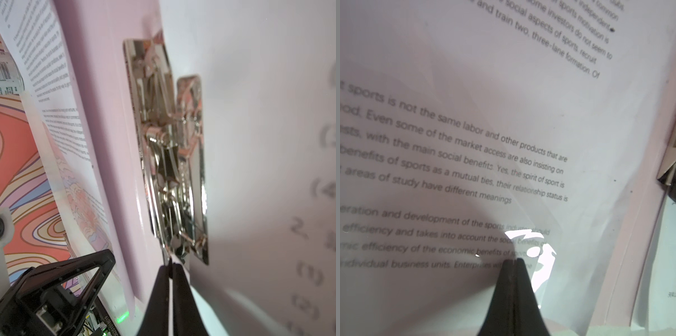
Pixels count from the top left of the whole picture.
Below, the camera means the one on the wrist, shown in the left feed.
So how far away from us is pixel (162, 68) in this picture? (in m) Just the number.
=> 0.064
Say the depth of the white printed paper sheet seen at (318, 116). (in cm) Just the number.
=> 3.8
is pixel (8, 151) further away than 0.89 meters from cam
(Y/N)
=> N
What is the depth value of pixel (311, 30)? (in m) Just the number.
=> 0.035
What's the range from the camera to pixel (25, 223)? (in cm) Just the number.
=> 50.0
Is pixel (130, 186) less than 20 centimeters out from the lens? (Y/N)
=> Y
